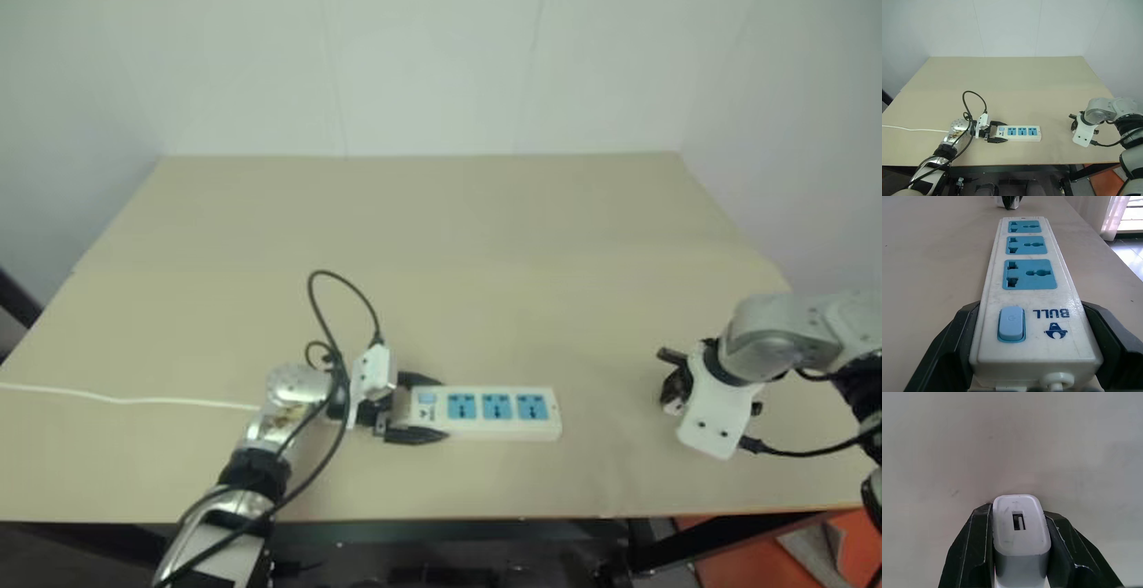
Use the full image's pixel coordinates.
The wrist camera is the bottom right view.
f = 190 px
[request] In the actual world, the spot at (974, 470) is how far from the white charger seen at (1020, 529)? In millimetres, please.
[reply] About 37 mm.
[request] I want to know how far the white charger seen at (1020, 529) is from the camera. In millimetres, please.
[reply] About 82 mm.
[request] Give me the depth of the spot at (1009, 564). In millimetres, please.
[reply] About 74 mm.
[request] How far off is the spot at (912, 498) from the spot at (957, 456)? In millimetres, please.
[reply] About 35 mm.
